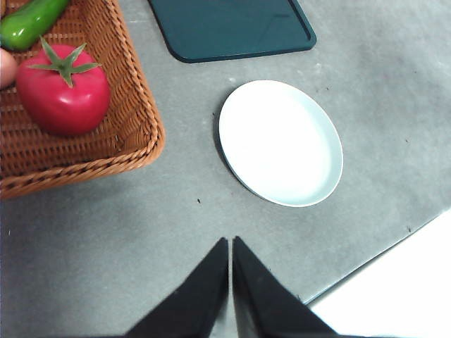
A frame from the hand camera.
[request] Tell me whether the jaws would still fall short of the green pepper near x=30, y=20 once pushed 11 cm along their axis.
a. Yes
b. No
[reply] a
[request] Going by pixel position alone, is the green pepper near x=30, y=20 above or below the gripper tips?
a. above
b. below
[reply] a
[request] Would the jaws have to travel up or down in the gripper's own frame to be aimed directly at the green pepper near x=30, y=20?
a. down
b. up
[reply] b
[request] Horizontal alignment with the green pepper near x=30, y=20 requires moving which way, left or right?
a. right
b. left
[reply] b
